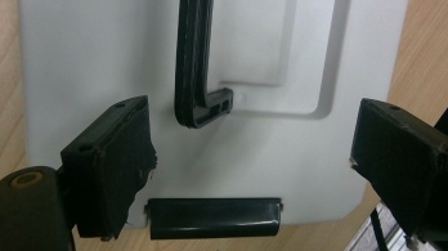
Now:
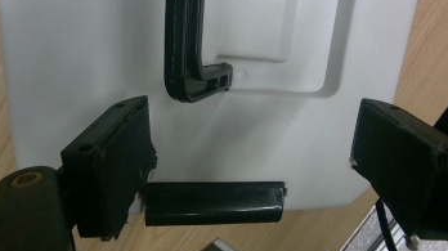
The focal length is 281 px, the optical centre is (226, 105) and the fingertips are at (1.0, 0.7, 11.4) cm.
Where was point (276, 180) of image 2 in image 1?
[273, 196]
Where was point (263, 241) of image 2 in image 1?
out of view
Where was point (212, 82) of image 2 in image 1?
[215, 108]
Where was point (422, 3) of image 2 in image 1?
[407, 31]
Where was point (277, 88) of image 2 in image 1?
[274, 110]
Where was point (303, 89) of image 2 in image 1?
[298, 111]
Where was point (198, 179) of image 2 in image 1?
[200, 195]
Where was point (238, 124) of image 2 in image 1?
[238, 144]
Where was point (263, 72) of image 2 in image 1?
[261, 96]
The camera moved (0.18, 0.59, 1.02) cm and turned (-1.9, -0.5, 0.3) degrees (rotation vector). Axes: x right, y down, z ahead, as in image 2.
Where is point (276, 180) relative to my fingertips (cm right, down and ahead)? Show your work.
Same point in image 1: (273, 196)
Lens distortion: small
Without the rotation = (273, 196) rotated by (1.9, 0.5, -0.3) degrees = (275, 186)
Disparity in y = 186 − 180 = 6 px, too small to triangulate
Depth by eye ≈ 14.2 cm
Right of the camera = (x − centre x) × depth ÷ focal length = (276 − 226) × 14.2 ÷ 281 = 2.5 cm
Down from the camera = (y − centre y) × depth ÷ focal length = (180 − 105) × 14.2 ÷ 281 = 3.8 cm
From the fingertips = (right, down, depth) − fingertips = (2.5, 3.8, 14.2) − (1.0, 0.7, 11.4) = (1.5, 3.1, 2.8) cm
Between the fingers? no
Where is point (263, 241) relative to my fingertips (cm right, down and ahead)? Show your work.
Same point in image 1: out of view, so can't triangulate
Depth by eye ≈ 17.4 cm
Right of the camera = (x − centre x) × depth ÷ focal length = (263 − 226) × 17.4 ÷ 281 = 2.3 cm
Down from the camera = (y − centre y) × depth ÷ focal length = (241 − 105) × 17.4 ÷ 281 = 8.4 cm
From the fingertips = (right, down, depth) − fingertips = (2.3, 8.4, 17.4) − (1.0, 0.7, 11.4) = (1.3, 7.7, 6.0) cm
Between the fingers? no
